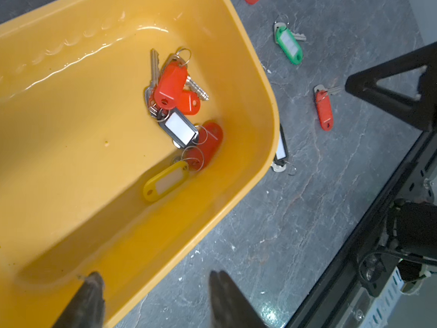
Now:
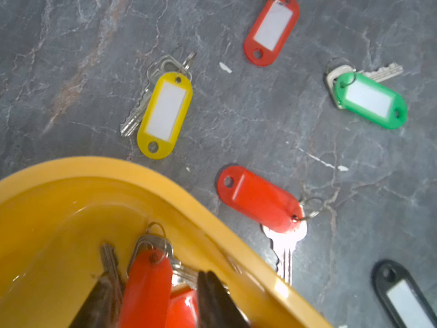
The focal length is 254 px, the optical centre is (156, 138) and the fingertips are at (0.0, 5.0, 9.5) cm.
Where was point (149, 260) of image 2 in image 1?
[176, 64]
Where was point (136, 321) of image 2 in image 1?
[166, 88]
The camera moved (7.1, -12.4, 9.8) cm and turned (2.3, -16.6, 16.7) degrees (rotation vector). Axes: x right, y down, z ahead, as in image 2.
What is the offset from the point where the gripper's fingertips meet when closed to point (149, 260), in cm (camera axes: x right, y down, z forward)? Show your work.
In image 1: (176, 64)
Lens distortion: small, but non-square pixels can throw off triangulation
Depth ≈ 12.8 cm
Right of the camera ≈ -0.4 cm
Down from the camera ≈ 5.8 cm
Offset = (right, down, depth) - fingertips = (-0.4, 5.8, 12.8) - (0.0, 5.0, 9.5) = (-0.4, 0.8, 3.3) cm
Would closing now pinch that exact spot? no
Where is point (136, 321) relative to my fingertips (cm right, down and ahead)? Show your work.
In image 1: (166, 88)
Lens distortion: small
Without the rotation = (166, 88) rotated by (-2.3, 16.6, -16.7) degrees = (227, 85)
Disparity in y = 85 - 321 = -236 px
Pixels from centre = 85 - 138 = -53 px
Depth = (focal length × move down - pixels from centre × move ahead) / disparity = (254 × (-12.4) - (-53) × 9.8) / (-236) = (-3149.6 - (-519.4)) / (-236) = -2630.2 / (-236) = 11.1 cm
Right of the camera ≈ -0.9 cm
Down from the camera ≈ 7.5 cm
Offset = (right, down, depth) - fingertips = (-0.9, 7.5, 11.1) - (0.0, 5.0, 9.5) = (-0.9, 2.5, 1.6) cm
Would closing now pinch that exact spot? no
